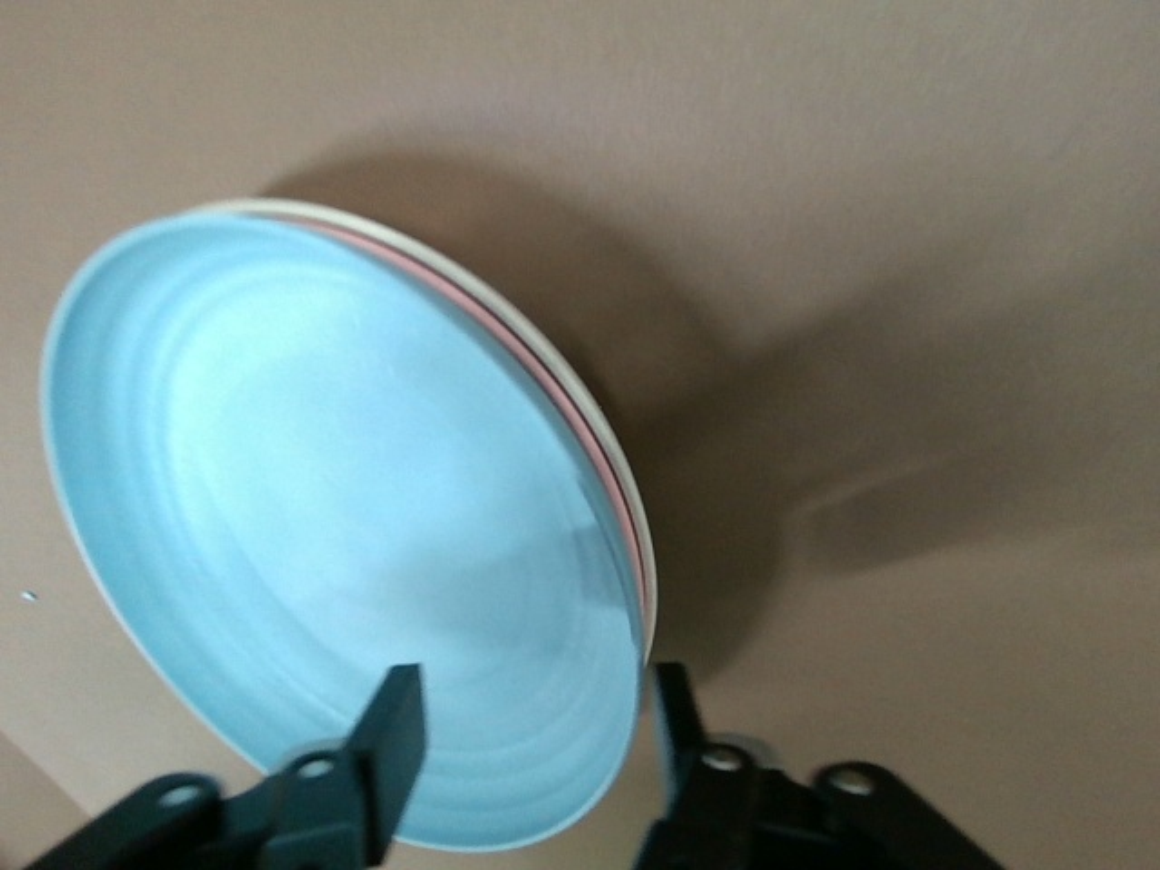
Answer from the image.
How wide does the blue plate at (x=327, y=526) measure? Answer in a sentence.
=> It's about 18.7 centimeters across.
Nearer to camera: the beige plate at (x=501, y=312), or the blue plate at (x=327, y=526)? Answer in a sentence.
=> Pretty sure it's the beige plate.
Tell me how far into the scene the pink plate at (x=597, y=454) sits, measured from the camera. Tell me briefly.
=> Somewhere near 16.2 centimeters.
